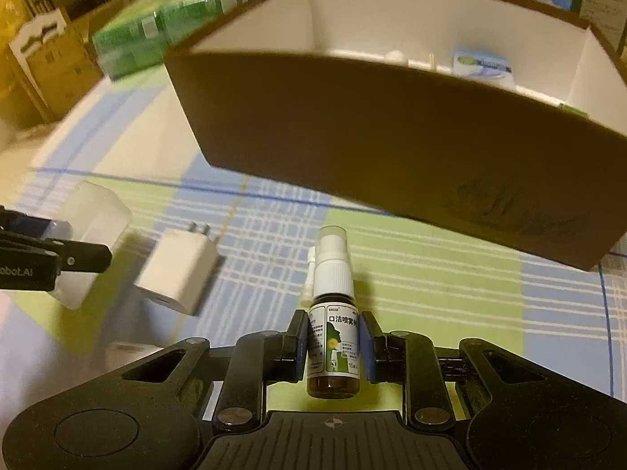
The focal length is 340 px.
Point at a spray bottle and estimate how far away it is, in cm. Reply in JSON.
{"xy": [332, 374], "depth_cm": 11.9}
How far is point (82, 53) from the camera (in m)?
0.75
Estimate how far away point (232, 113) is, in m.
0.22
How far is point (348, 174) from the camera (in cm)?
23.0
